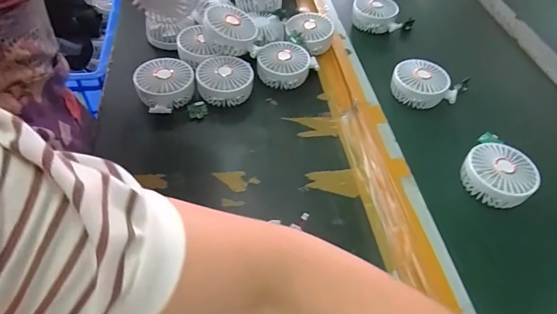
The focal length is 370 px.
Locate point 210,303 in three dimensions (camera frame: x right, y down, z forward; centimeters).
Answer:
(-3.8, 8.2, 20.9)

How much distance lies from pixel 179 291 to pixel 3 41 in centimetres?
34.8

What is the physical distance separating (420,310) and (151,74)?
20.04 inches

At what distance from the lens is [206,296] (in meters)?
0.21

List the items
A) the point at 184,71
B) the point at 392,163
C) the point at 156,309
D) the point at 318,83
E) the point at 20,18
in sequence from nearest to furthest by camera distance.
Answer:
the point at 156,309
the point at 20,18
the point at 392,163
the point at 184,71
the point at 318,83

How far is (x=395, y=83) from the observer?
62.2 cm

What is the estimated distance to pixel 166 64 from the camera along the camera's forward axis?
23.83 inches

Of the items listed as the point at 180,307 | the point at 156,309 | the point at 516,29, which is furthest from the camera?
the point at 516,29

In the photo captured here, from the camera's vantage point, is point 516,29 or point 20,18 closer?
point 20,18

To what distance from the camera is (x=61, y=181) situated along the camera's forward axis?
14.4 centimetres

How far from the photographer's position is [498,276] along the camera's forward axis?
0.58 meters

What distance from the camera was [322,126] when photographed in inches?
23.58

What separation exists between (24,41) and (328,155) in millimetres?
401

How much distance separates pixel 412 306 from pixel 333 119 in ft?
1.38

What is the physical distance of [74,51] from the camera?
1049mm

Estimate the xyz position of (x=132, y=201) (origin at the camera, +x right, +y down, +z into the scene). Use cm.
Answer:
(-6.5, 2.0, 16.6)

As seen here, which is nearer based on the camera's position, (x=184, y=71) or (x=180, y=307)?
(x=180, y=307)

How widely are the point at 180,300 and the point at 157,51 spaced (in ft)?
1.98

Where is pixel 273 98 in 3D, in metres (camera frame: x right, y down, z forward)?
(-0.008, -0.099, 0.633)

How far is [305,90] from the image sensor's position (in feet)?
2.14

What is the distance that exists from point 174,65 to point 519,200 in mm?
530

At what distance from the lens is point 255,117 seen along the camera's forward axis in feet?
1.95

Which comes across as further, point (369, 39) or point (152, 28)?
point (369, 39)
